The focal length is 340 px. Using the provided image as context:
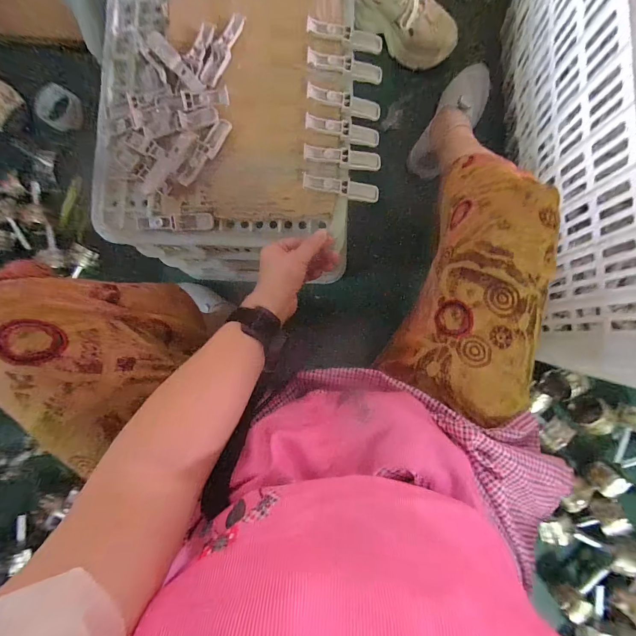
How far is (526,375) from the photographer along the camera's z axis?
0.357 metres

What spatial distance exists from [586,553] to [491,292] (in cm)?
68.6

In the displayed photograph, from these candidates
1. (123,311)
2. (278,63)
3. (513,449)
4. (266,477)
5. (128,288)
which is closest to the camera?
(266,477)

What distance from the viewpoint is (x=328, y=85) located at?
44.0cm

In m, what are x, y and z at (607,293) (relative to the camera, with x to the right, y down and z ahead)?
(0.356, -0.030, 0.416)

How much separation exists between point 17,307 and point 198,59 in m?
0.372

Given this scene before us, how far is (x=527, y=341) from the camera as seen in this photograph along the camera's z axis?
35.0 cm

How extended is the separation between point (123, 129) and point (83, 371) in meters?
0.341

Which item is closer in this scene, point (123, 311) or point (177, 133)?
point (123, 311)

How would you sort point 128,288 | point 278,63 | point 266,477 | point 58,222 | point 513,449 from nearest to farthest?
point 266,477, point 513,449, point 128,288, point 278,63, point 58,222

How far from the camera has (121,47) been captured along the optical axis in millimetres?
481

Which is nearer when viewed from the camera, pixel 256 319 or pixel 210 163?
pixel 256 319

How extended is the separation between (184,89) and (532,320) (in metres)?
0.500

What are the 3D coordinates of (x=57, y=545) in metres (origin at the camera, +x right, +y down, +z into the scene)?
(-0.161, 0.141, 0.209)

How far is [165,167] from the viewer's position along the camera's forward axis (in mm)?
431

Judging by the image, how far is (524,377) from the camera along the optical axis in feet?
1.167

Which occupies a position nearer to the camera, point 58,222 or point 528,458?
point 528,458

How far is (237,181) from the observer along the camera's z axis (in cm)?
44.4

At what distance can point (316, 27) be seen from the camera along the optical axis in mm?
433

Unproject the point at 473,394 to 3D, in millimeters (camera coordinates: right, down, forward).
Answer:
(162, 80, 353)

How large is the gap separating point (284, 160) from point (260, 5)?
0.203 meters

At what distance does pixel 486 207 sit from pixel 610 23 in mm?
266

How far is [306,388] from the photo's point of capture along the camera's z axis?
392 millimetres
